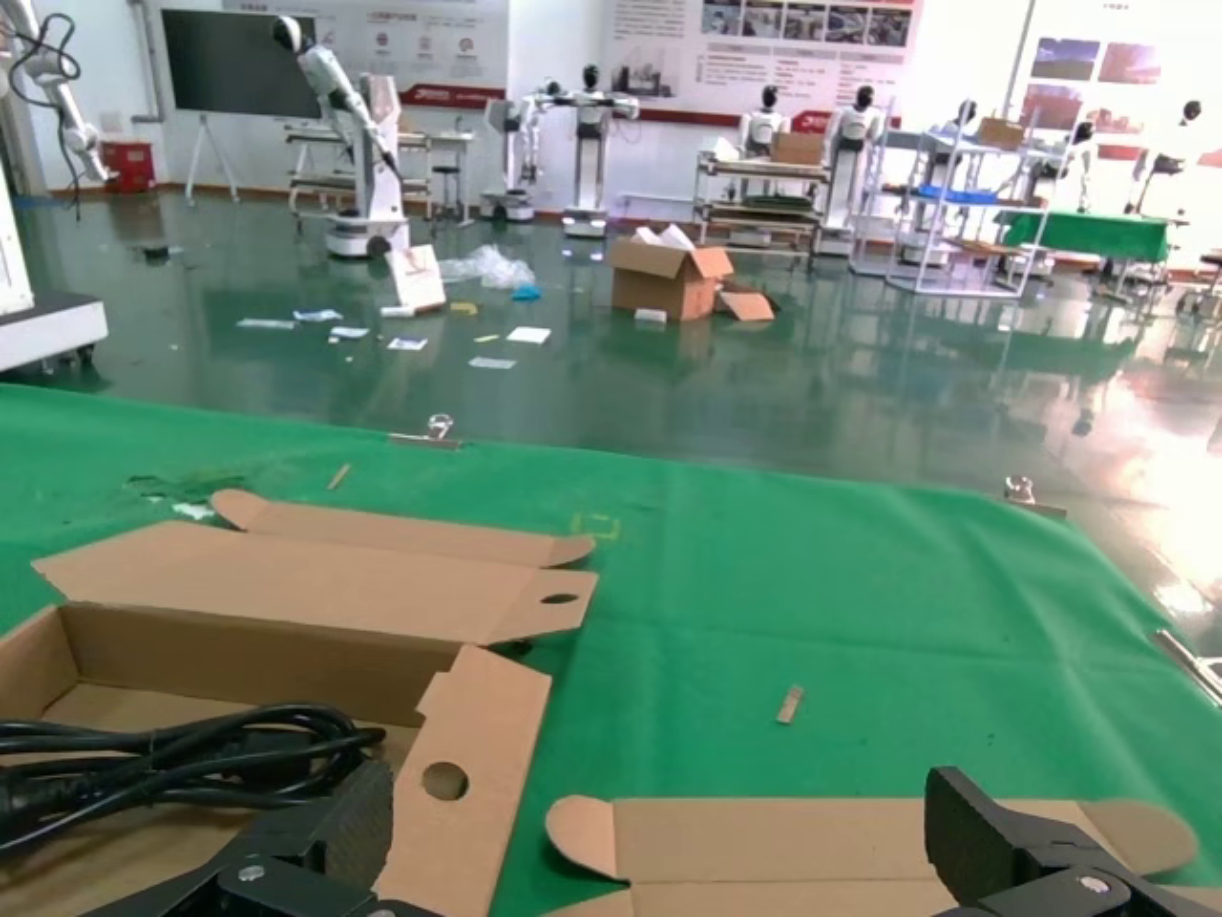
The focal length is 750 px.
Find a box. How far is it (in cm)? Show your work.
Pixel: (663, 277)
Endpoints: (614, 277), (715, 285)
Span in the image = √((715 - 614)² + (285 - 277)²) = 101 px
Physical span ≈ 58.7 cm
Distance from the camera = focal length × physical span / span in the image = 750 × 58.7 / 101 = 435.9 cm
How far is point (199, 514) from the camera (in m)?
0.597
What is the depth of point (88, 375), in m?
3.010
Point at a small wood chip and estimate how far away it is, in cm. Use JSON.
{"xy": [795, 696], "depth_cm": 45.7}
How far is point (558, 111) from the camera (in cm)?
596.2
